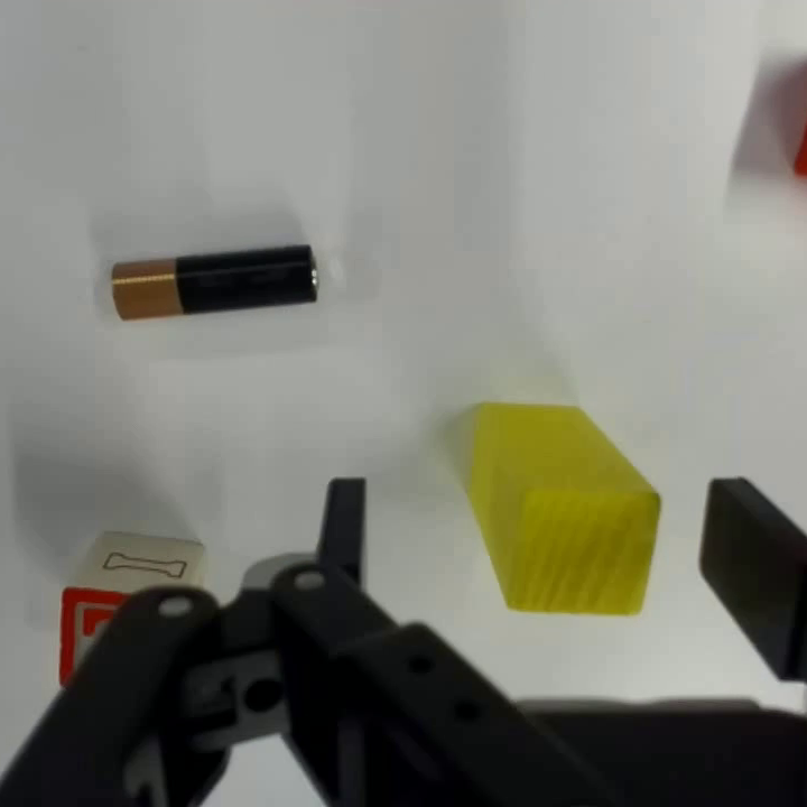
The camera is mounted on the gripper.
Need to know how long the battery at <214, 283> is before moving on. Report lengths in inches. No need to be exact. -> 2
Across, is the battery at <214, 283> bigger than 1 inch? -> No
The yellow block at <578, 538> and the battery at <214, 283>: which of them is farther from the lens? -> battery
